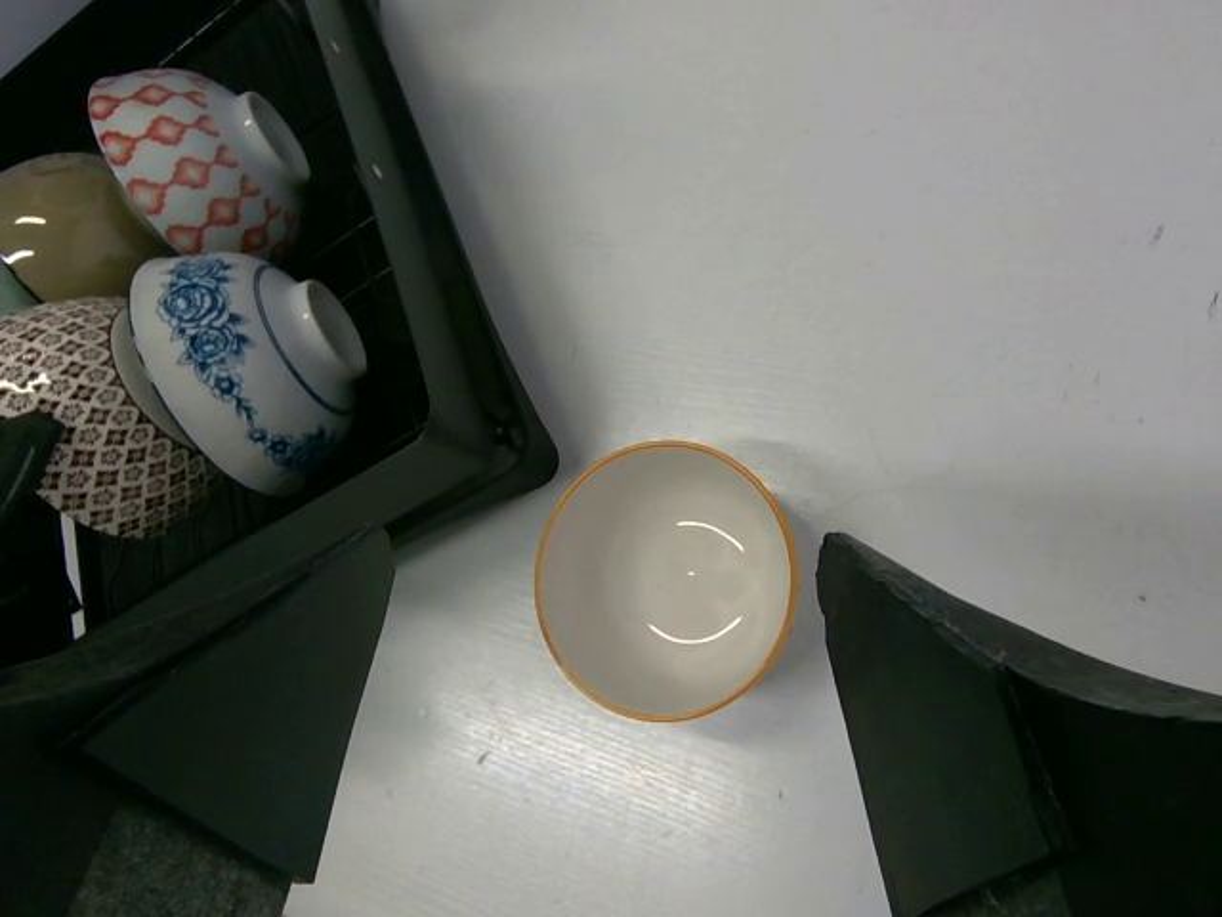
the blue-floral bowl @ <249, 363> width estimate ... 105 mm
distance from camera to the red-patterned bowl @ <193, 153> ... 347 mm
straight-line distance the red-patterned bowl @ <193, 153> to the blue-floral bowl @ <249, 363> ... 125 mm
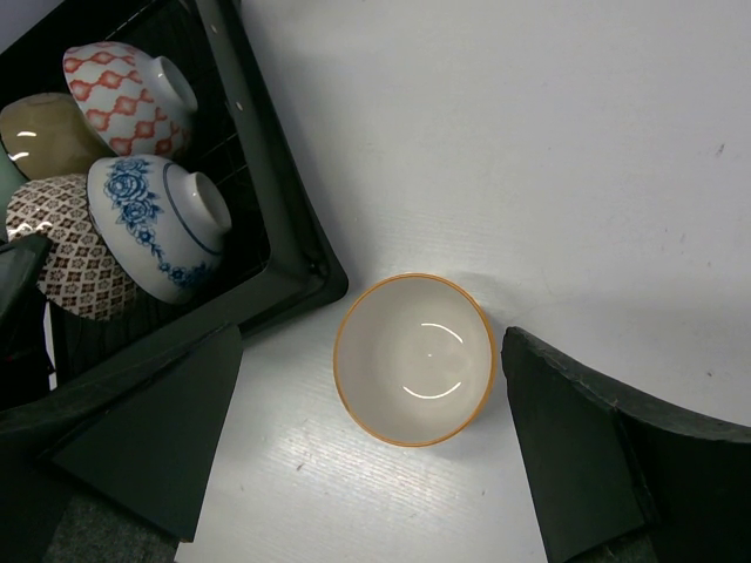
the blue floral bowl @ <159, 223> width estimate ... 104 mm
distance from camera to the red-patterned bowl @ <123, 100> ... 347 mm
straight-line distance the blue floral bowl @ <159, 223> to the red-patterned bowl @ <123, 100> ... 121 mm
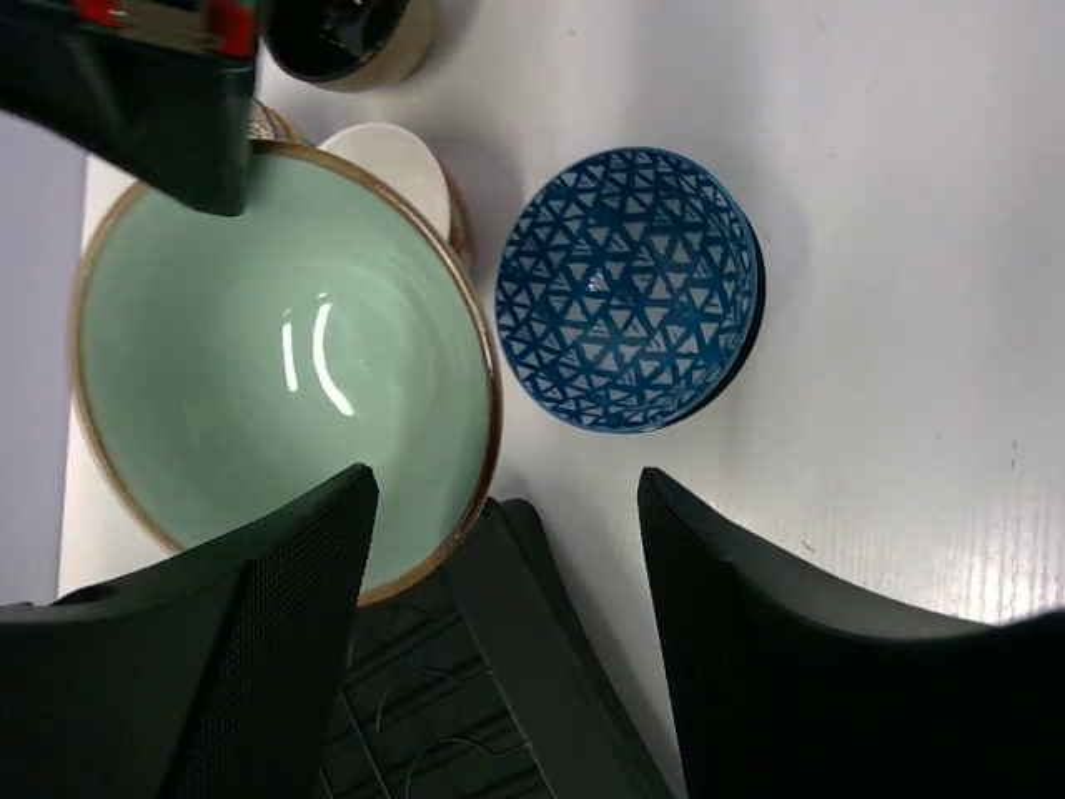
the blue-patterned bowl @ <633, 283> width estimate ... 116 mm
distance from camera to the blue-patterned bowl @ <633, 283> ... 316 mm
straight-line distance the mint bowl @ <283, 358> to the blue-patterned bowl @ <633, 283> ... 178 mm
